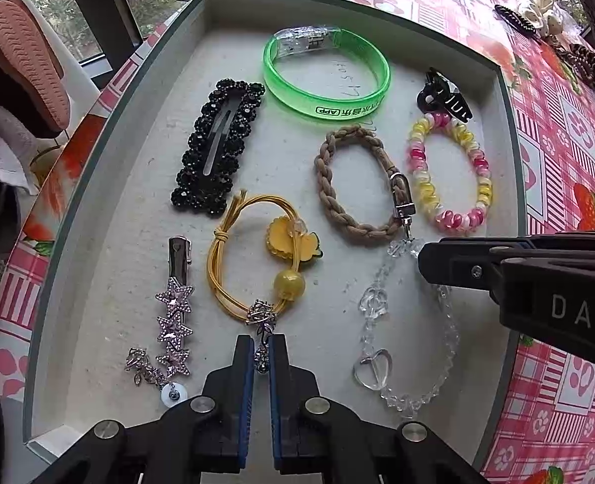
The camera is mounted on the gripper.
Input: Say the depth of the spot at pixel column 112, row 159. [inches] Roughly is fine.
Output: 5 in
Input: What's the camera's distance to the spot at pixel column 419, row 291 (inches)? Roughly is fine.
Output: 6 in
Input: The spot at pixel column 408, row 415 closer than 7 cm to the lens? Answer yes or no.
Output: No
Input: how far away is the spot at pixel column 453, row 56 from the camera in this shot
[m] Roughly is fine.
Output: 0.17 m
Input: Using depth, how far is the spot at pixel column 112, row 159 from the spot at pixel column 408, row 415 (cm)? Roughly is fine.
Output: 20 cm
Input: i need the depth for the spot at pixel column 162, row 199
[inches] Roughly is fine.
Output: 6 in
